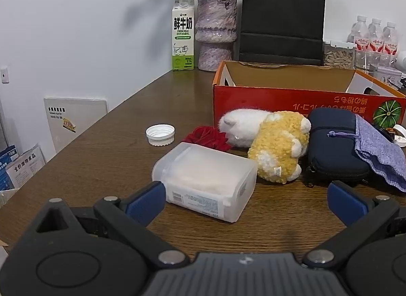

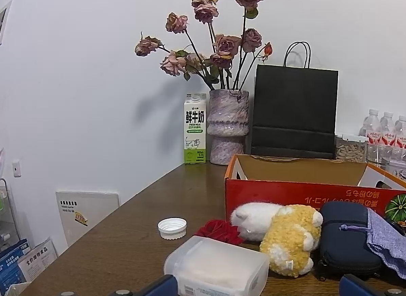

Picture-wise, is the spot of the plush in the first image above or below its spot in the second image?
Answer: above
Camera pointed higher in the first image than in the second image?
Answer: no
